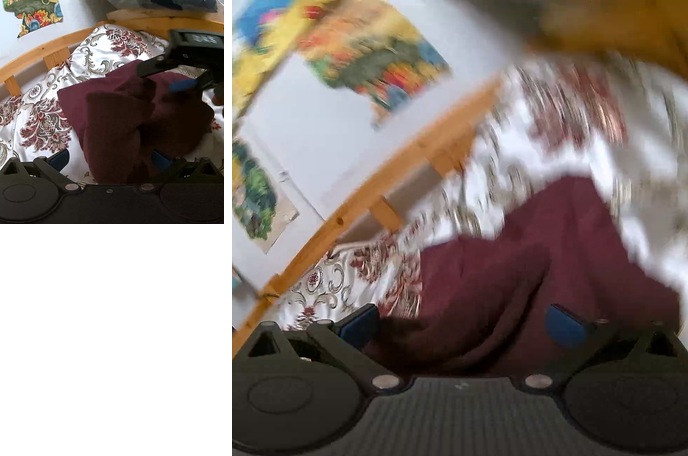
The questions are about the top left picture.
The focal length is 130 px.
Between the point at (130,58) and the dark maroon garment seen at (113,120), the one more in the foreground is the dark maroon garment seen at (113,120).
The camera is separated from the point at (81,80) by 36.4 cm.
From the look of it, the point at (109,207) is 4.4 cm from the camera.
The direct distance between the dark maroon garment seen at (113,120) and the point at (81,80) works out to 26.2 cm.
A straight line from the point at (174,86) to the point at (56,70) would be 41.7 cm long.
The straight-line distance between the point at (130,58) and the point at (34,153) is 37.0 cm.
Looking through the camera, the point at (174,86) is about 21.1 cm away.
